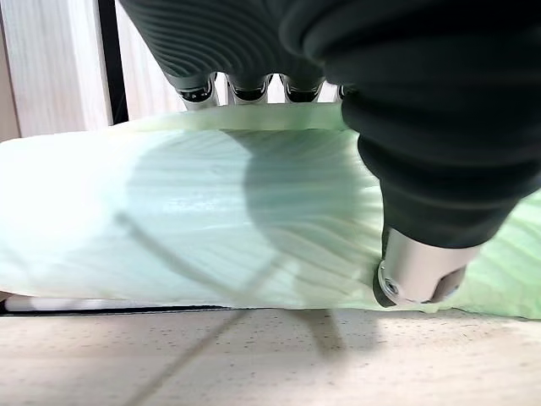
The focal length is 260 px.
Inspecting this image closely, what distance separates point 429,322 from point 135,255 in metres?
0.119

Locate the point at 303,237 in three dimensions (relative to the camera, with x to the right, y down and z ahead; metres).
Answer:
(0.010, 0.007, 0.099)

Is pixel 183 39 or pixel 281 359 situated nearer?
pixel 183 39

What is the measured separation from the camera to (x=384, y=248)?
8.6 centimetres

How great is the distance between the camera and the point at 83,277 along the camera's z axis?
10.7 cm

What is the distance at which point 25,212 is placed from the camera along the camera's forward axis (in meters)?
0.108

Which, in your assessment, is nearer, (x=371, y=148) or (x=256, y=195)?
(x=371, y=148)

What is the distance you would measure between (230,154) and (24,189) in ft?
0.287

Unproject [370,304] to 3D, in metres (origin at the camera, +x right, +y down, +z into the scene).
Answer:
(0.038, 0.035, 0.108)

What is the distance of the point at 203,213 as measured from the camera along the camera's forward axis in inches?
3.98

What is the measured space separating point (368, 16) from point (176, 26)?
0.159 ft

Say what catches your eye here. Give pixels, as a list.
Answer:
- cabbage (168, 221)

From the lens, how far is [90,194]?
0.355 ft

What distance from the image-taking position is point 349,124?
6.4 centimetres

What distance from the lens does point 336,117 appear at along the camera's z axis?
0.393 ft

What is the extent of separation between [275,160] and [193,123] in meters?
0.044

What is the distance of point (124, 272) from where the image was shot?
10.5 centimetres

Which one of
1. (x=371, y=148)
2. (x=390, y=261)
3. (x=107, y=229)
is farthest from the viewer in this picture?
(x=107, y=229)
